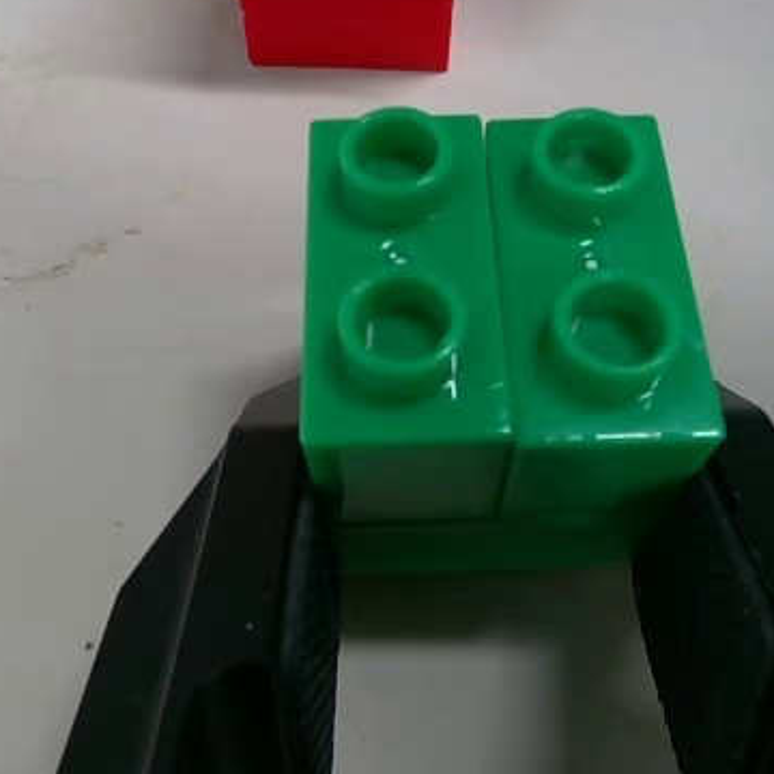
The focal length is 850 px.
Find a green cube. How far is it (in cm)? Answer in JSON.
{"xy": [407, 388], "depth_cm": 6.7}
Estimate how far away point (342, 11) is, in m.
0.12
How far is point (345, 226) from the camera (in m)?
0.08
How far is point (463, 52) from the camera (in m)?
0.14
